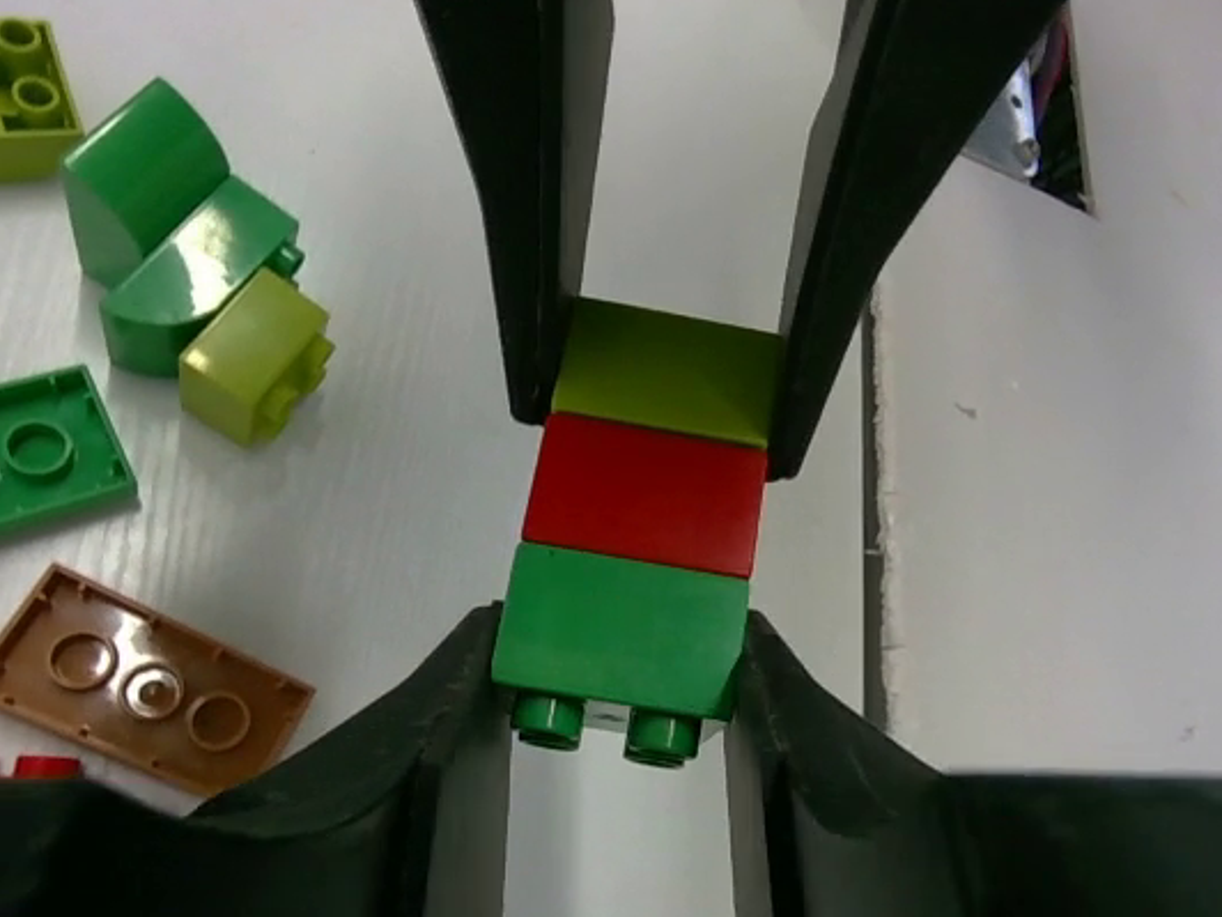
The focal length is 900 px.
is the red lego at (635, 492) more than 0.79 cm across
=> yes
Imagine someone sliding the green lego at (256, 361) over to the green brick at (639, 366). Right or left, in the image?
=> right
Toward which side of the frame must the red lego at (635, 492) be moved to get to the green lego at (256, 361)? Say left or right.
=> left
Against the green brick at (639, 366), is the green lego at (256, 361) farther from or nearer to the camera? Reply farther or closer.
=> farther
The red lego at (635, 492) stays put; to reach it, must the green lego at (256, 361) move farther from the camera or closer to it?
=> closer
